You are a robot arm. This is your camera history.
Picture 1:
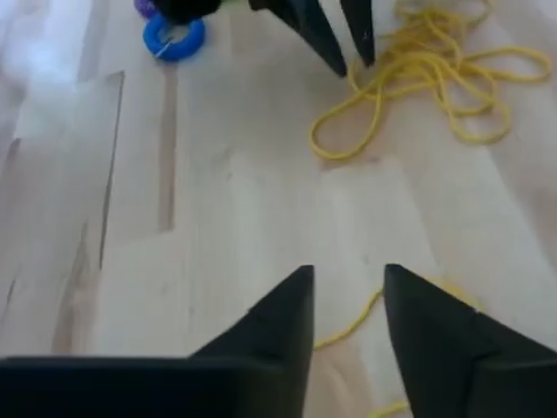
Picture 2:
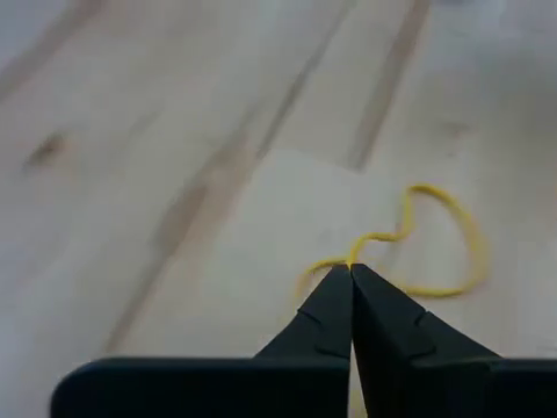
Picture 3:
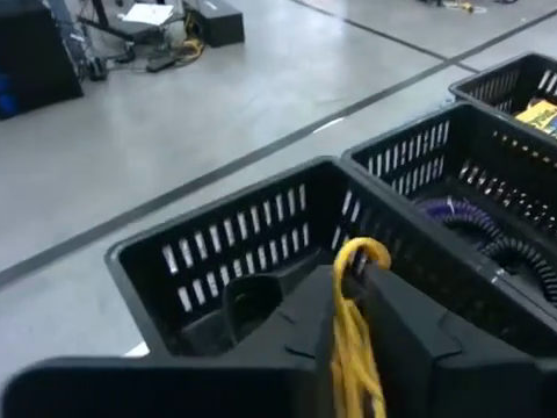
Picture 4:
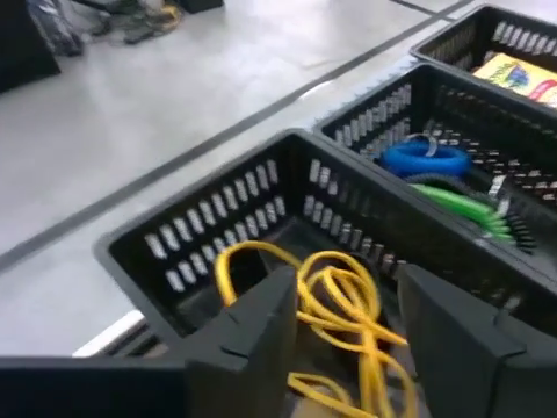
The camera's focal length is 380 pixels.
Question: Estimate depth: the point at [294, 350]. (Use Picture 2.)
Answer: About 6.0 cm.

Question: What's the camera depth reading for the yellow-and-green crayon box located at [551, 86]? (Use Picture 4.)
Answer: Close to 24.8 cm.

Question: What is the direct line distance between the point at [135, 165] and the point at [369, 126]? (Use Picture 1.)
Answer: It comes to 15.1 cm.

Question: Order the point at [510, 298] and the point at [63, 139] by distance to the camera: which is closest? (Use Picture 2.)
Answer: The point at [510, 298] is in front.

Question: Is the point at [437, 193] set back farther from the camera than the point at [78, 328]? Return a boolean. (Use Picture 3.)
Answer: False

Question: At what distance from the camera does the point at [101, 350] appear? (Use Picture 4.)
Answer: Looks like 29.8 cm.

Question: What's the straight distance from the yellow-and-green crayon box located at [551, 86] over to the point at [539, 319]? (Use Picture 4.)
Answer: It's about 19.6 cm.

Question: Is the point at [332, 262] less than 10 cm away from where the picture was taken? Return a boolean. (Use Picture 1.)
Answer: False

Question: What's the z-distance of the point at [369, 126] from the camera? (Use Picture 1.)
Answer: 20.2 cm from the camera.

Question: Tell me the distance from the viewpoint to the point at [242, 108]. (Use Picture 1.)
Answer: That's 25.1 cm.

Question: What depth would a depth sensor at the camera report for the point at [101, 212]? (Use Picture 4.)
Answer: It's roughly 153.5 cm from the lens.

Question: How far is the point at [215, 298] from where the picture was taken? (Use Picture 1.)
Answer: Somewhere near 17.6 cm.

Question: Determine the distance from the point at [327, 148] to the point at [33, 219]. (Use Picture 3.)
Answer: About 128.7 cm.

